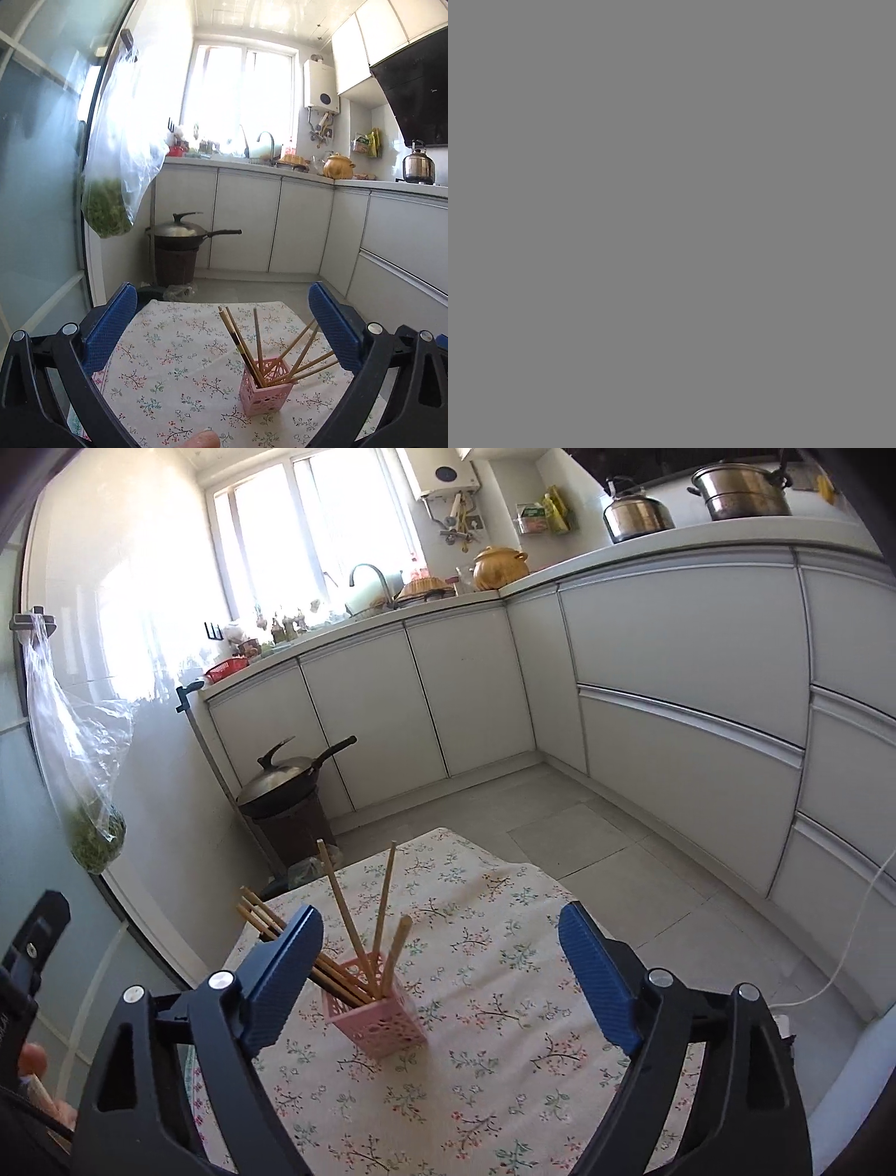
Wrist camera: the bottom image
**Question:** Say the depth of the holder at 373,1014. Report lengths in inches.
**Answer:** The camera is 11.0 inches from the holder at 373,1014.

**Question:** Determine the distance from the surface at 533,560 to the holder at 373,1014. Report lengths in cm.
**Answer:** ~177.7 centimetres

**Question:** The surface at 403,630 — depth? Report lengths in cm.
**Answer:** 111.0 centimetres or so.

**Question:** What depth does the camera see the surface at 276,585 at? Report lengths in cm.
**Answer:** Somewhere near 140.0 centimetres.

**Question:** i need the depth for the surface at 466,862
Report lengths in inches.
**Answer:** It's roughly 22.6 inches from the lens.

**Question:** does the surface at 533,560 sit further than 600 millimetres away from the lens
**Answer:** yes

